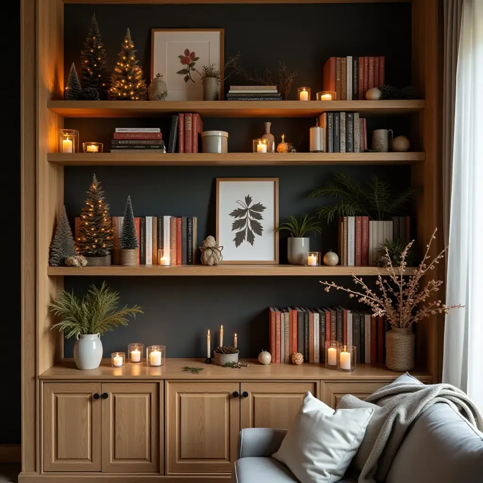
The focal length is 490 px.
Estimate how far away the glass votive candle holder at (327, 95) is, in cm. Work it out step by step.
Edges: (316, 95), (335, 95)
Real size ~ 11.2 cm
Size in pixels = 335 - 316 = 19 px
Depth = focal length * real size / size in pixels = 490 * 11.2 / 19 = 288.8 cm
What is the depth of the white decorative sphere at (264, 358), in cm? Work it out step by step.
Edges: (264, 350), (264, 365)
Real size ~ 8.7 cm
Size in pixels = 365 - 350 = 15 px
Depth = focal length * real size / size in pixels = 490 * 8.7 / 15 = 284.2 cm
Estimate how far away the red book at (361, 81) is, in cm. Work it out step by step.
Edges: (360, 56), (360, 100)
Real size ~ 26.2 cm
Size in pixels = 100 - 56 = 44 px
Depth = focal length * real size / size in pixels = 490 * 26.2 / 44 = 291.8 cm
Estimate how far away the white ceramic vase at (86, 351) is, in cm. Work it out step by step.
Edges: (88, 334), (88, 370)
Real size ~ 20.9 cm
Size in pixels = 370 - 334 = 36 px
Depth = focal length * real size / size in pixels = 490 * 20.9 / 36 = 284.5 cm
